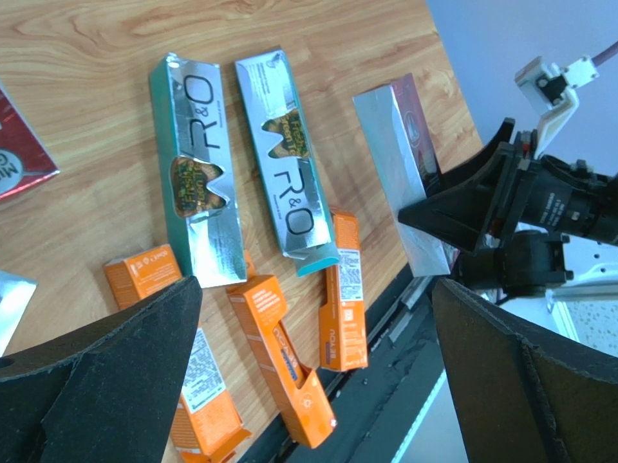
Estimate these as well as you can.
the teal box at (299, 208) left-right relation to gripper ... Left.
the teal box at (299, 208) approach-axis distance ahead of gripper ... 19.0 centimeters.
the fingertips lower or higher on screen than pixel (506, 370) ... Higher.
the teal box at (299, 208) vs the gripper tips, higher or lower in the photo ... Higher.
